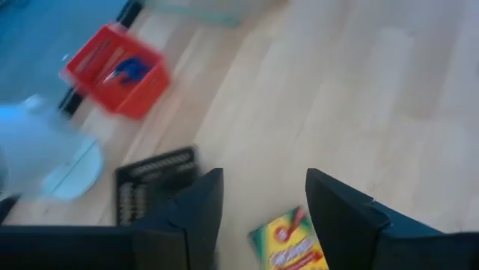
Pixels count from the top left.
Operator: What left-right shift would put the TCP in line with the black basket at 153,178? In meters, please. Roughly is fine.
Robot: 0.13 m to the left
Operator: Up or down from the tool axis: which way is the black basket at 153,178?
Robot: down
